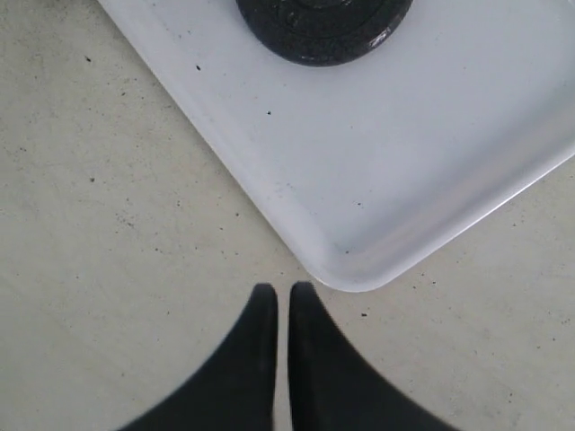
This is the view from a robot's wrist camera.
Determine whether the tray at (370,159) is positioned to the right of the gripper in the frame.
Yes.
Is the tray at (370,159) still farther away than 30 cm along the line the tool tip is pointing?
No.
